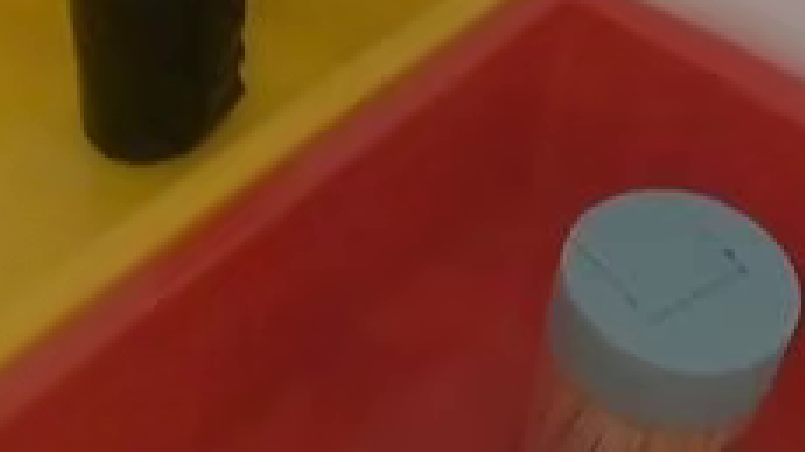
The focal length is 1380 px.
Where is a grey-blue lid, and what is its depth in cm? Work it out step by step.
Location: (677, 303)
Opposite edges: (556, 281), (790, 339)
Size in pixels = sqrt((790 - 556)**2 + (339 - 281)**2) = 241 px
Actual size ~ 4.9 cm
Depth = focal length * actual size / size in pixels = 1380 * 4.9 / 241 = 28.1 cm
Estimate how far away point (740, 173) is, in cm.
38.0
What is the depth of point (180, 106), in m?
0.399
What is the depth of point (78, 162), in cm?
41.8
